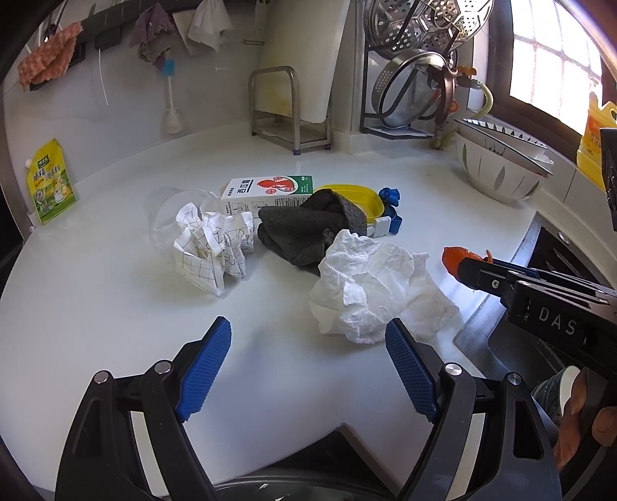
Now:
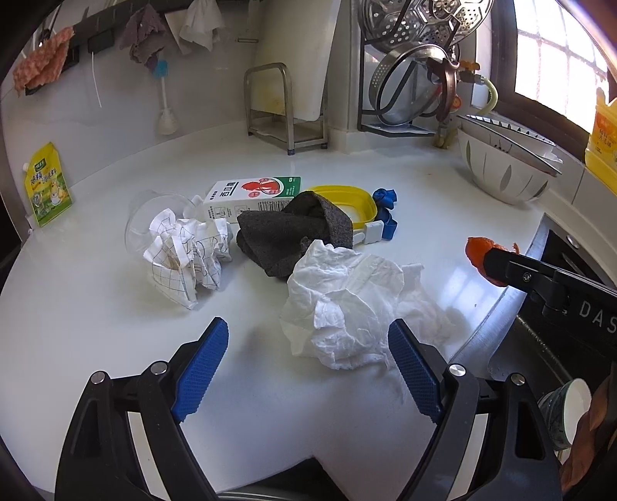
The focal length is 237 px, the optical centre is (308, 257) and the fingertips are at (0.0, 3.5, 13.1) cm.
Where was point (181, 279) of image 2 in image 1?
[211, 267]
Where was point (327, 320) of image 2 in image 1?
[353, 298]
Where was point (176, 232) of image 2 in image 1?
[203, 224]
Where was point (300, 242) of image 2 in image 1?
[322, 233]
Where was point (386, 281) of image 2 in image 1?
[399, 267]
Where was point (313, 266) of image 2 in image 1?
[342, 251]
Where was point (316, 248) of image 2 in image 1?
[344, 236]
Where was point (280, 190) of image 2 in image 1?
[294, 188]
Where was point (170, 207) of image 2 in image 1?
[192, 202]
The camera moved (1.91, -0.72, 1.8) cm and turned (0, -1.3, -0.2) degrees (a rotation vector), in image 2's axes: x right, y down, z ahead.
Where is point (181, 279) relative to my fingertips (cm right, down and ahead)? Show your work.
Same point in image 1: (211, 267)
Lens distortion: too large to triangulate
Depth ≈ 13.9 cm
Right of the camera ≈ -8.4 cm
Down from the camera ≈ 1.4 cm
From the fingertips = (right, down, depth) − fingertips = (-8.4, 1.4, 13.9) − (0.0, 3.5, 13.1) = (-8.4, -2.1, 0.8) cm
Between the fingers? no
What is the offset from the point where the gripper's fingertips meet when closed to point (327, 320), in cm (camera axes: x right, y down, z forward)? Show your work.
Same point in image 1: (353, 298)
Lens distortion: small
Without the rotation = (353, 298) rotated by (0, 1.3, 0.2) degrees = (358, 298)
Shift in x = 358 − 327 = 31 px
Pixels from centre = 358 − 308 = 50 px
Depth = (focal length × move right − pixels from centre × move ahead) / shift = (237 × 1.91 − 50 × 1.8) / 31 = (452.67 − 90) / 31 = 362.67 / 31 = 11.7 cm
Right of the camera = (x − centre x) × depth / focal length = (327 − 308) × 11.7 / 237 = 0.9 cm
Down from the camera = (y − centre y) × depth / focal length = (320 − 257) × 11.7 / 237 = 3.1 cm
From the fingertips = (right, down, depth) − fingertips = (0.9, 3.1, 11.7) − (0.0, 3.5, 13.1) = (0.9, -0.4, -1.4) cm
Between the fingers? yes
